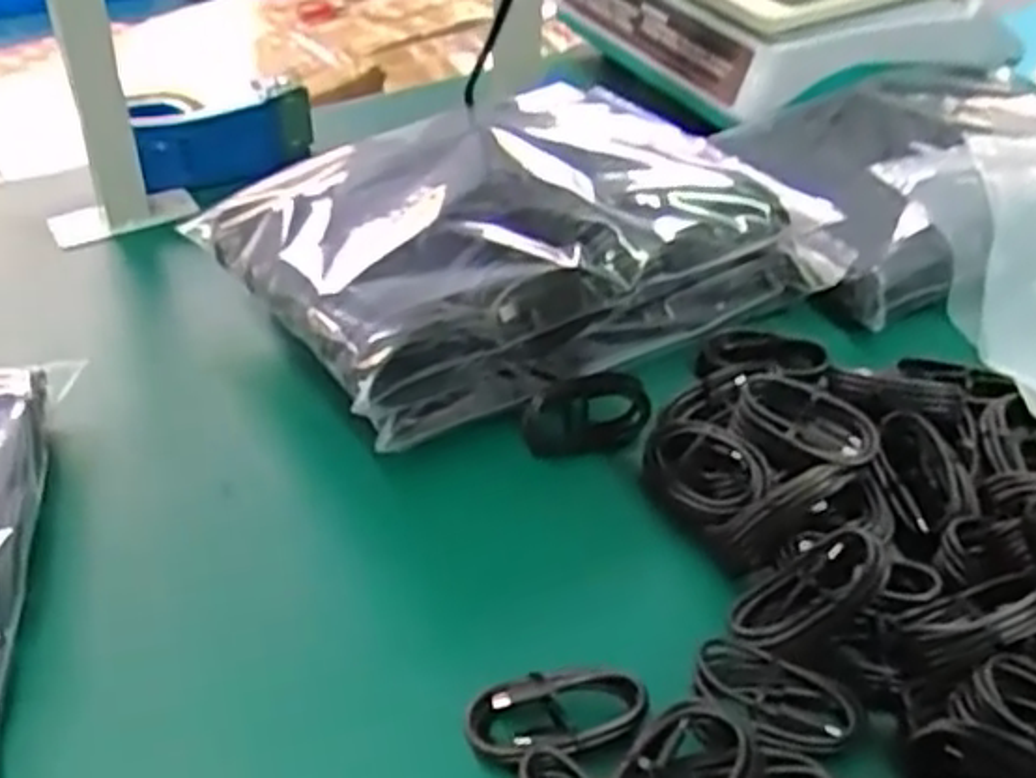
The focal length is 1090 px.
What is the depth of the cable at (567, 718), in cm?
45.8
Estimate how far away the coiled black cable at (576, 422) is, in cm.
60.8
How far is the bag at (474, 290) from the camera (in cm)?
68.7
